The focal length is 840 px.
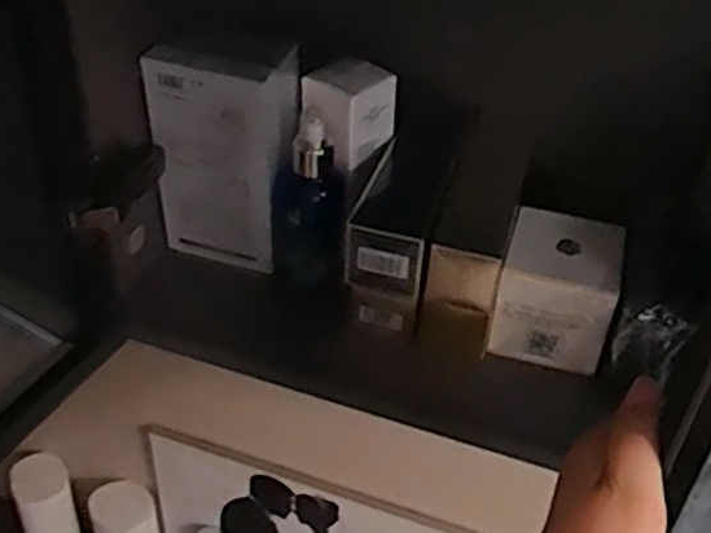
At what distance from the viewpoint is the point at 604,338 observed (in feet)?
1.85

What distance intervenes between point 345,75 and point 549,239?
187 mm

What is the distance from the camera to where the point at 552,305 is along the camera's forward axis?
1.826 feet

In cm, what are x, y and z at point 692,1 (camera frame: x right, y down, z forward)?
(22.7, -17.8, 56.2)

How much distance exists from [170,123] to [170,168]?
0.04 m

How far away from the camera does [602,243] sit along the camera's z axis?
1.909 ft

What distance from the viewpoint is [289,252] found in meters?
0.65

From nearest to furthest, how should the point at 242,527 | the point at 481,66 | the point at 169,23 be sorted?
1. the point at 169,23
2. the point at 481,66
3. the point at 242,527

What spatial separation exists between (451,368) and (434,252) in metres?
0.10

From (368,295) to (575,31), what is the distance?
0.26m

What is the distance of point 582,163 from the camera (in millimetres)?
620

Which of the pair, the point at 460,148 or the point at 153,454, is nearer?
the point at 460,148

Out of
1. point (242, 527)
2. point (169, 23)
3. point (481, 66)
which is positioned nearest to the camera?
point (169, 23)

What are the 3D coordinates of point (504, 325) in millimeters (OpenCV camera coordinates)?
(104, 41, 585)

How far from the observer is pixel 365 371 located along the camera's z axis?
2.014 feet

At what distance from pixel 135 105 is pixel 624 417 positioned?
1.281ft

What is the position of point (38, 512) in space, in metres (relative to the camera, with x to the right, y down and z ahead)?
(-0.488, 0.379, 1.299)

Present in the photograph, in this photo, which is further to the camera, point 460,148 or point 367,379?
point 460,148

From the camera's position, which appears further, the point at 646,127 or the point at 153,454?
the point at 153,454

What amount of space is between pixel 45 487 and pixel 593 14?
1069mm

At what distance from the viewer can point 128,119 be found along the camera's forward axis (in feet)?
1.94

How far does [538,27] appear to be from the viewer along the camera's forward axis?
644mm

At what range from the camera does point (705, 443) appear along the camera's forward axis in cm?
36.3
